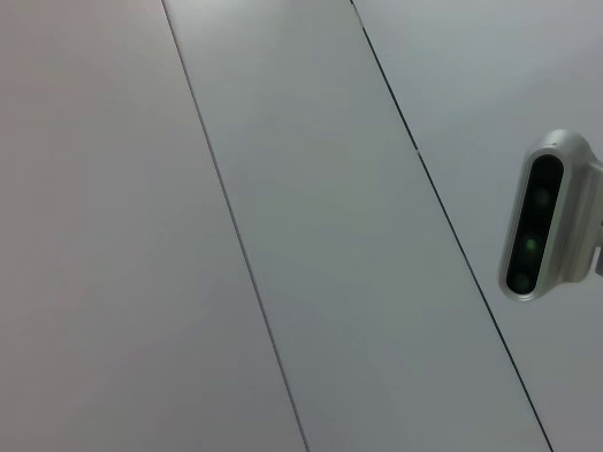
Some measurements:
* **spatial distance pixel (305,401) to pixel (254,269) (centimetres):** 12
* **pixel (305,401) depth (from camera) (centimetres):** 59
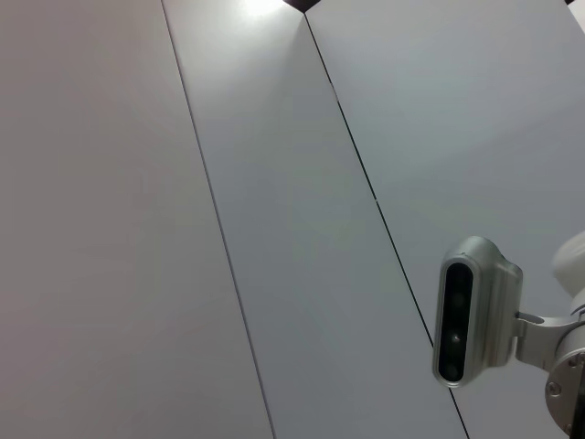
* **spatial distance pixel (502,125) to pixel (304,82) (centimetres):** 34
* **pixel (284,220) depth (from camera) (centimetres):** 74
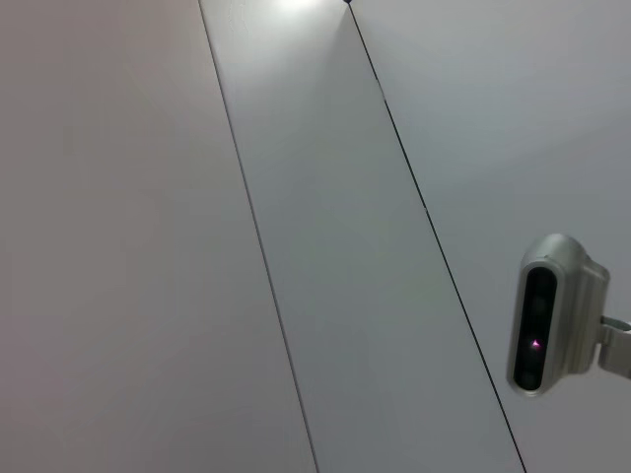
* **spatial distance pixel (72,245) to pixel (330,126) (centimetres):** 48
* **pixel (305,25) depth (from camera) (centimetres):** 94
